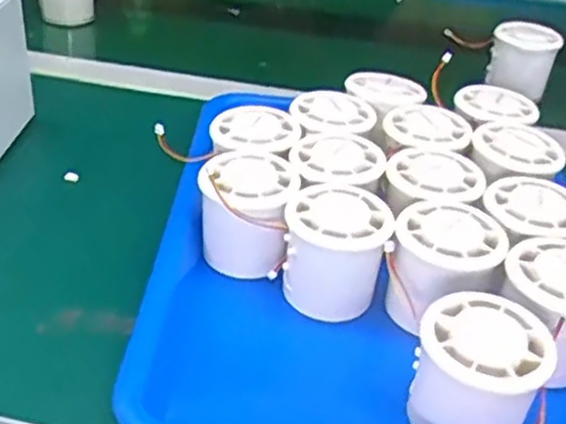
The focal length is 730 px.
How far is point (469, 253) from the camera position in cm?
36.9

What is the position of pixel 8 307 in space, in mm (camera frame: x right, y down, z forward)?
(-154, 54, 404)

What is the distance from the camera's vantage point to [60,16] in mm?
726

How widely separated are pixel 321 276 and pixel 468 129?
0.505 feet

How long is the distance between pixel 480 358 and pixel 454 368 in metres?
0.012

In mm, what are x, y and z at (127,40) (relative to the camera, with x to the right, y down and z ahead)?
(-291, -322, 1359)

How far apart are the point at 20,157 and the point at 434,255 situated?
0.307 meters

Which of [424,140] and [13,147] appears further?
[13,147]

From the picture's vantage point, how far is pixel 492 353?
1.029ft

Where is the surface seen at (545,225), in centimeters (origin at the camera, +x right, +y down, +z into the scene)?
(14.0, 0.7, 39.8)

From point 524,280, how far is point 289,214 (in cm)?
12.1

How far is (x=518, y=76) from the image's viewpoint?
2.223 feet

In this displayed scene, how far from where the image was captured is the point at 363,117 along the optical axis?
1.588 ft

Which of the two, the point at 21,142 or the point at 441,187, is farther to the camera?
the point at 21,142

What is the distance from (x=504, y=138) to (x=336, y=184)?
12.4 centimetres

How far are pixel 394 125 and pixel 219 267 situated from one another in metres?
0.148

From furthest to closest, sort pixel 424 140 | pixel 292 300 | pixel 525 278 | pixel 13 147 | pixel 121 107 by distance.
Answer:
1. pixel 121 107
2. pixel 13 147
3. pixel 424 140
4. pixel 292 300
5. pixel 525 278

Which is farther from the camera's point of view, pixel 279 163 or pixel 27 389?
pixel 279 163

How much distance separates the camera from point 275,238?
16.04 inches

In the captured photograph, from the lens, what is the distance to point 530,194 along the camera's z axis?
1.365 ft

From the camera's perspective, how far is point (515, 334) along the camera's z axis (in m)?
0.323

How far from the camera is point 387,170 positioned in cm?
43.4

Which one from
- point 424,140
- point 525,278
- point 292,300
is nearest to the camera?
point 525,278
